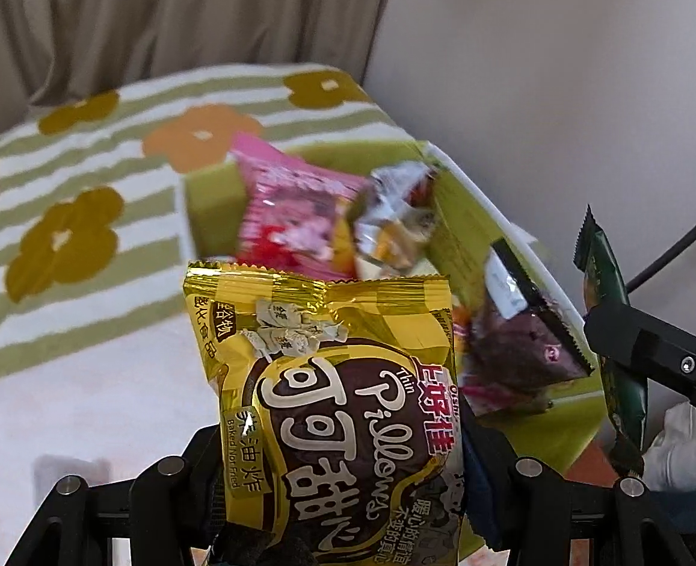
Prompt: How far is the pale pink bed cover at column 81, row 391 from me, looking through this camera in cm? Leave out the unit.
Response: 27.6

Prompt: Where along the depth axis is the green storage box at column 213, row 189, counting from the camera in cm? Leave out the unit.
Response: 28.6

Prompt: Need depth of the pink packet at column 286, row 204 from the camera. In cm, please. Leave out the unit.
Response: 26.2

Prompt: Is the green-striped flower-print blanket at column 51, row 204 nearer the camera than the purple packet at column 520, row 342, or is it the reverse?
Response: purple packet

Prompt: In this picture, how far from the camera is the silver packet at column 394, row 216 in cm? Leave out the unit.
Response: 29.2

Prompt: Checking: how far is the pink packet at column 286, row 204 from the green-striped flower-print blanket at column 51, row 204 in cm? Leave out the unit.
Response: 72.0

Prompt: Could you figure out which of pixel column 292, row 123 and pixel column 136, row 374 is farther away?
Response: pixel column 292, row 123

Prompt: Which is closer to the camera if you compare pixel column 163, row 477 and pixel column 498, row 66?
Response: pixel column 163, row 477

